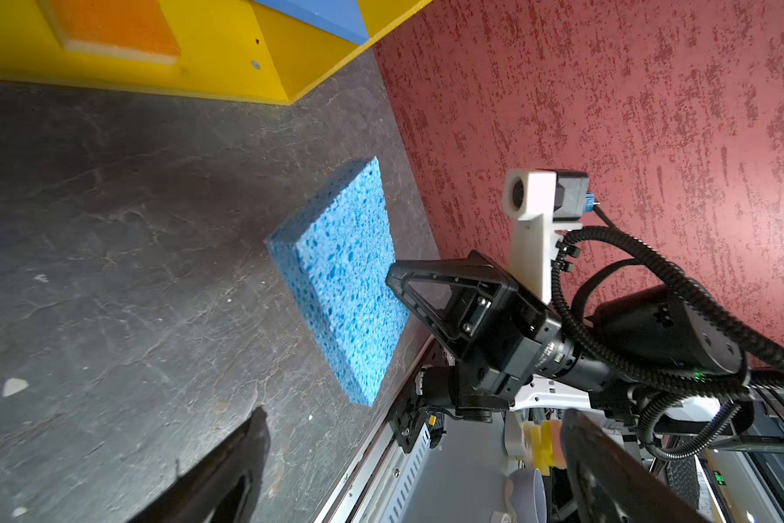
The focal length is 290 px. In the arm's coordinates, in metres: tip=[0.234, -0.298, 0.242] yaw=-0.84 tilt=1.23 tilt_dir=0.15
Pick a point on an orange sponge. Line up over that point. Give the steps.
Orange sponge: pixel (111, 28)
Spot straight below the gripper: (131, 419)
Error right in the picture: about -0.100 m
Error up in the picture: about 0.244 m
Picture right, in the arm's axes = (cos(yaw), sin(yaw)) = (cos(-0.84), sin(-0.84)) = (0.667, -0.745)
Picture up, in the arm's axes = (-sin(yaw), cos(yaw)) = (0.745, 0.667)
Move = error right * picture right + error up * picture up = -0.100 * (0.667, -0.745) + 0.244 * (0.745, 0.667) = (0.115, 0.237) m
New position = tip + move = (0.234, -0.298) + (0.115, 0.237) = (0.349, -0.061) m
Distance to move = sqrt(0.115^2 + 0.237^2) = 0.263 m
Lined up before the move (within 0.02 m)? 0.263 >= 0.02, so no
